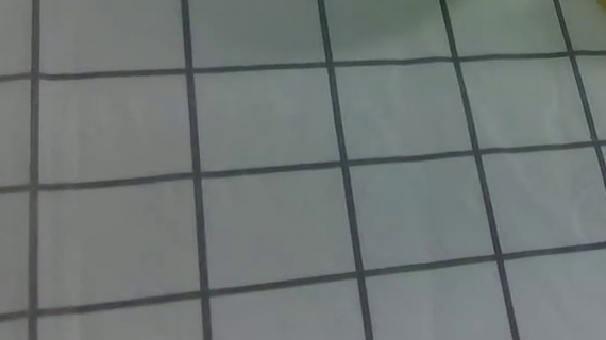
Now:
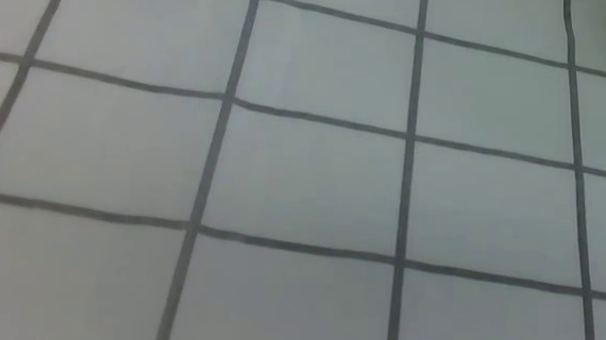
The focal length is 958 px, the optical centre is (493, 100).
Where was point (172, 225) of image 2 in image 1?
[18, 189]
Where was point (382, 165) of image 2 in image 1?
[169, 100]
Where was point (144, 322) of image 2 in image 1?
[16, 265]
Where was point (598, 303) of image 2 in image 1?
[353, 169]
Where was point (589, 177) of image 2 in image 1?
[339, 70]
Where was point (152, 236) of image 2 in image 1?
[5, 201]
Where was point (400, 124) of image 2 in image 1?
[179, 62]
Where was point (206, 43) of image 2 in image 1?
[6, 30]
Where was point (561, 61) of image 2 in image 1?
out of view
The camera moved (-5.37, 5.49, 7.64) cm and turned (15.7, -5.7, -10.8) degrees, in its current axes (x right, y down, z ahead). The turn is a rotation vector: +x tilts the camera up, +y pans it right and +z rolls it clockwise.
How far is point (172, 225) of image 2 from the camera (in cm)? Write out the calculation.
Match in image 1: (18, 189)
Lens distortion: small
With the camera's turn undone = (18, 189) rotated by (-15.7, 5.7, 10.8) degrees = (78, 370)
Shift in y = 370 − 225 = 145 px
Pixels from centre = 370 − 100 = 270 px
Depth = (focal length × move down − pixels from centre × move ahead) / shift = (958 × 5.49 − 270 × 7.64) / 145 = (5259.42 − 2062.8) / 145 = 3196.62 / 145 = 22.0 cm
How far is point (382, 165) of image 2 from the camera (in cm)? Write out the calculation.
Match in image 1: (169, 100)
Lens distortion: small
With the camera's turn undone = (169, 100) rotated by (-15.7, 5.7, 10.8) degrees = (245, 311)
Shift in y = 311 − 165 = 146 px
Pixels from centre = 311 − 100 = 211 px
Depth = (focal length × move down − pixels from centre × move ahead) / shift = (958 × 5.49 − 211 × 7.64) / 146 = (5259.42 − 1612.04) / 146 = 3647.38 / 146 = 25.0 cm
